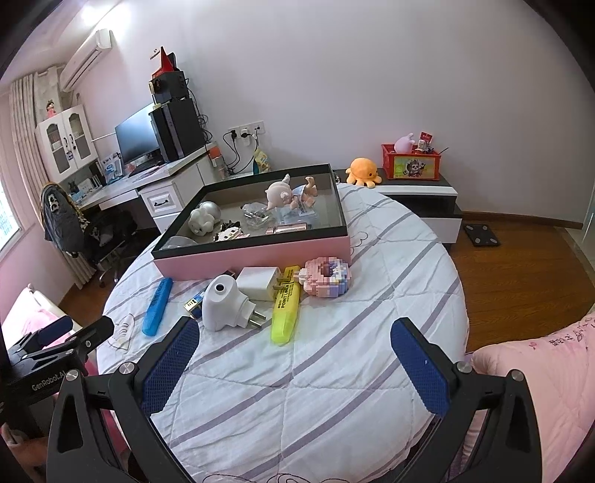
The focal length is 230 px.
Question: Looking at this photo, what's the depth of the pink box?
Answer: roughly 27.8 cm

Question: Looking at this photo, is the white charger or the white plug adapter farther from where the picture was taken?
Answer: the white charger

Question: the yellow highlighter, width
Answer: roughly 2.8 cm

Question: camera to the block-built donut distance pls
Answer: roughly 24.4 cm

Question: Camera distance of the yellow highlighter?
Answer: roughly 23.4 cm

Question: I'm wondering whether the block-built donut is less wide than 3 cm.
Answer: no

